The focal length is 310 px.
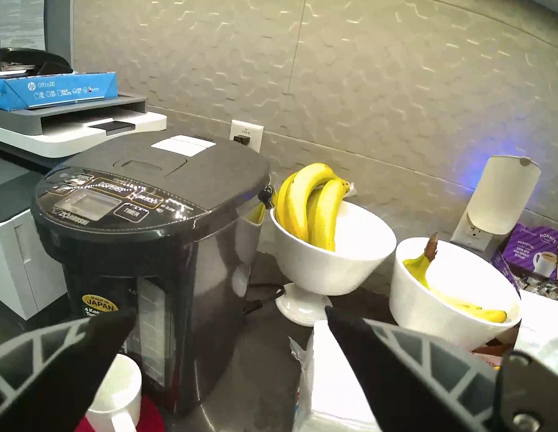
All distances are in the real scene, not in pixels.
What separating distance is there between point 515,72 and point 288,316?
603 mm

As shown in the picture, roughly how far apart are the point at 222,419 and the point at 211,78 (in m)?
0.649

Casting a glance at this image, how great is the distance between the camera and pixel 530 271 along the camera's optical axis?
1.925ft

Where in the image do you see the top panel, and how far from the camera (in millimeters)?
(111, 186), 238 millimeters

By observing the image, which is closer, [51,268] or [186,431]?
[186,431]

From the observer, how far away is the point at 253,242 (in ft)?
1.232

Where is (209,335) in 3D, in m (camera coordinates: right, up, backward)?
(-0.081, -0.143, -0.349)

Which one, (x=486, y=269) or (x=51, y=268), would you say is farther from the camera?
(x=486, y=269)

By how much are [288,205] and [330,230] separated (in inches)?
3.18

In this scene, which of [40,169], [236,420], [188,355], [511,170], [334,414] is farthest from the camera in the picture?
[511,170]

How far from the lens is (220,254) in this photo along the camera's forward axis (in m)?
0.290

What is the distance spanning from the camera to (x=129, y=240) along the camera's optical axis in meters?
0.199

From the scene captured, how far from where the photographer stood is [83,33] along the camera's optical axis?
0.684 meters

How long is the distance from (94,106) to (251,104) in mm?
316

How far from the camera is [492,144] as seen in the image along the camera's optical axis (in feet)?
1.822

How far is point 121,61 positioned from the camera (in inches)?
27.19

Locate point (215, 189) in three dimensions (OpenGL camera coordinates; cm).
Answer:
(-5.7, 2.5, -27.6)

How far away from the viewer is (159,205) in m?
0.232
